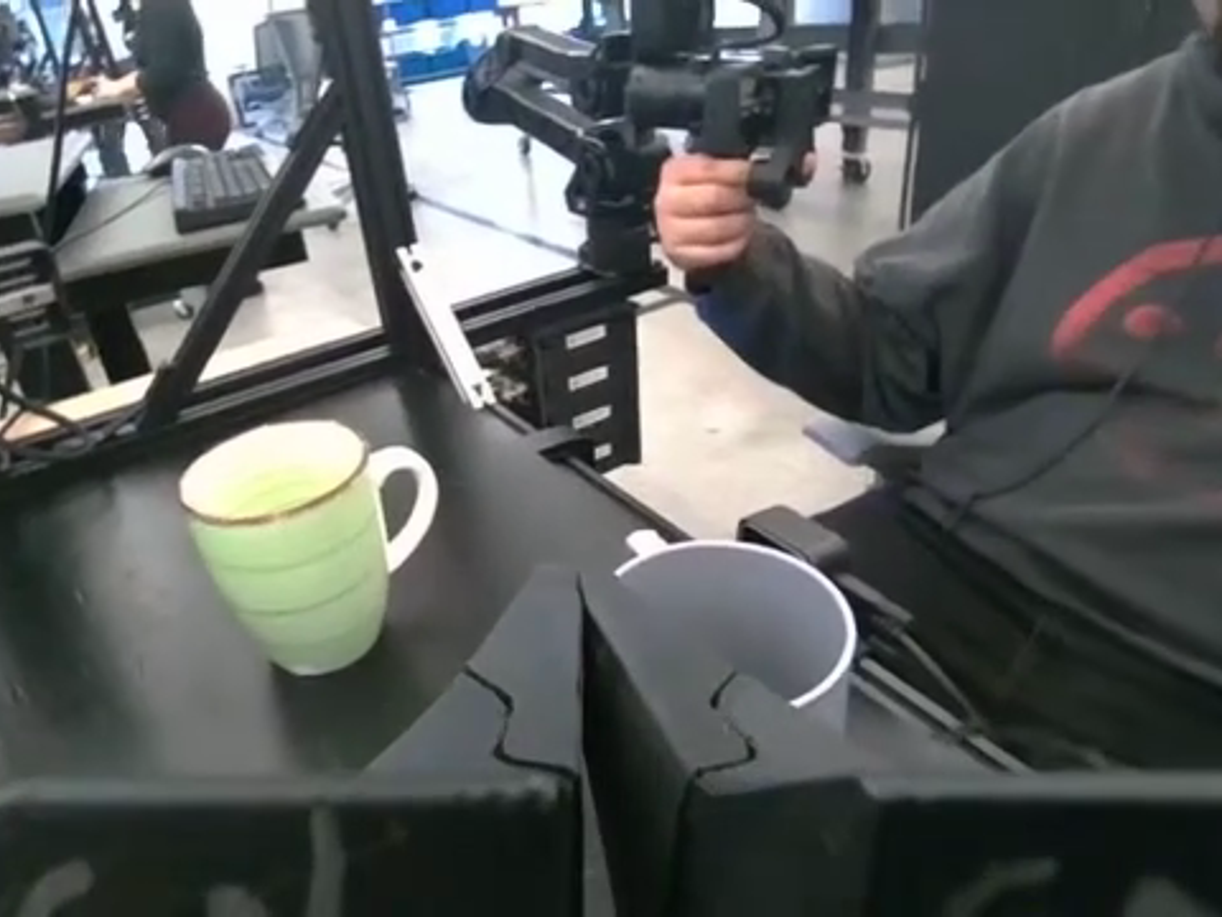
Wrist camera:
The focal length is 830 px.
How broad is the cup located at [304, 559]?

10.4 centimetres

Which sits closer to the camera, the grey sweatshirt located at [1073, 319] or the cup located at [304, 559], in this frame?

the cup

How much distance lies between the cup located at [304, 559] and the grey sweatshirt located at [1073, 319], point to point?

67.7 centimetres

